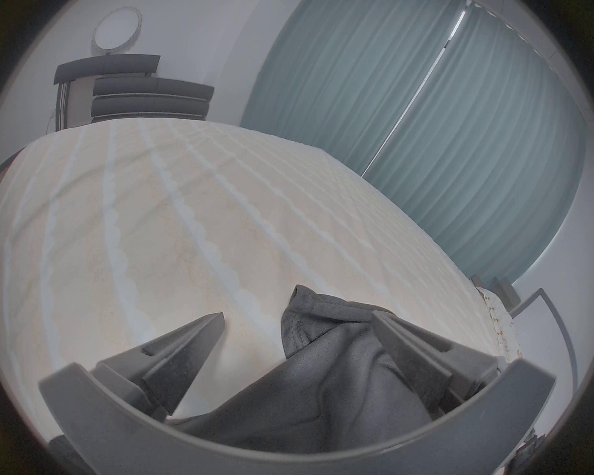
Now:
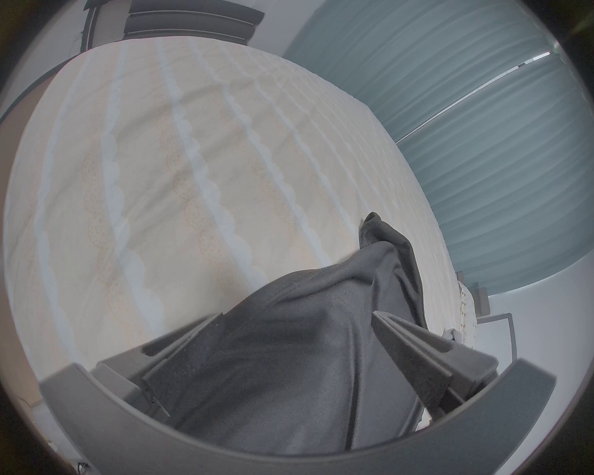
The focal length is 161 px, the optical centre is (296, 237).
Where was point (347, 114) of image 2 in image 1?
[288, 157]
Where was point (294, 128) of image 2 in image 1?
[179, 189]
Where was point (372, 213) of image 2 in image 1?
[298, 287]
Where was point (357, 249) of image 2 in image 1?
[272, 364]
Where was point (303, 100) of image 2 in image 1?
[217, 154]
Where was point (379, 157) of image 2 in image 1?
[335, 192]
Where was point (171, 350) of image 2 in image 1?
on the gripper
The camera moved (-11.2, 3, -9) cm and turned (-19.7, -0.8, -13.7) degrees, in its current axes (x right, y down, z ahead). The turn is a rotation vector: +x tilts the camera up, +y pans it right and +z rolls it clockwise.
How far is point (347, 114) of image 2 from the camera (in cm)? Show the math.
In image 1: (288, 157)
Lens distortion: too large to triangulate
Depth by eye ≈ 43.5 cm
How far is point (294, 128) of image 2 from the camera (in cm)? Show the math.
In image 1: (179, 189)
Lens distortion: too large to triangulate
Depth by eye ≈ 22.1 cm
